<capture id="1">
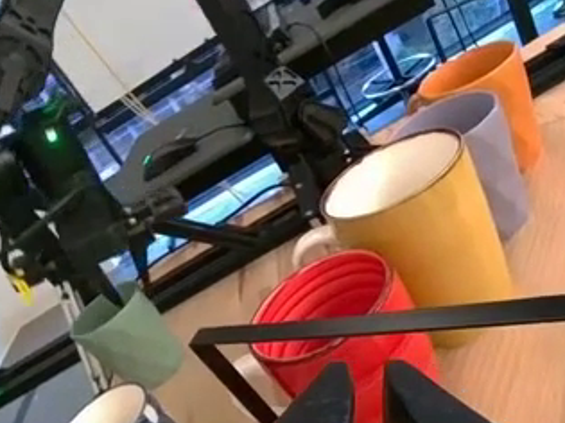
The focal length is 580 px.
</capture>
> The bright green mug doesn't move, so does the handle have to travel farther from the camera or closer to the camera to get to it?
Farther.
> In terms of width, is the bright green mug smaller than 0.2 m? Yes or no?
Yes.
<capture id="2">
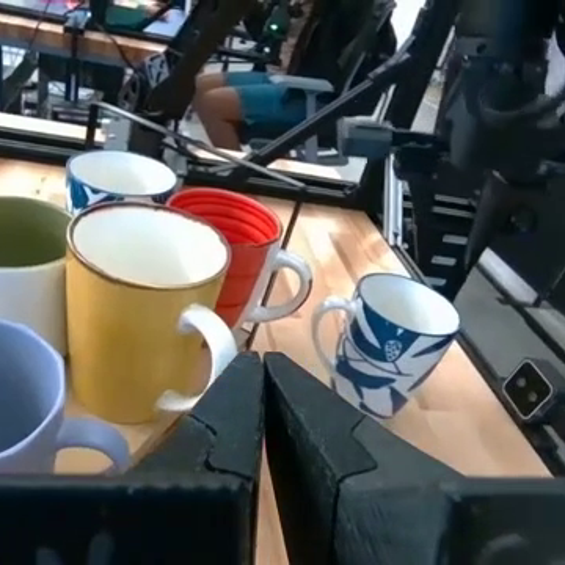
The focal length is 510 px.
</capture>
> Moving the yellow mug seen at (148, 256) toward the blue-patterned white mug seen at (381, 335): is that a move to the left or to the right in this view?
Right.
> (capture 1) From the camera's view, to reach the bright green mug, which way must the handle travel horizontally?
Left.
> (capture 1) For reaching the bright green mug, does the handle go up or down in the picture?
Down.
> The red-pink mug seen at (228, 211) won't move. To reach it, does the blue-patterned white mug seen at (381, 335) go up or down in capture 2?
Up.
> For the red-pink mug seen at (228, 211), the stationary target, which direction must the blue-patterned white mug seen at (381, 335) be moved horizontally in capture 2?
Left.
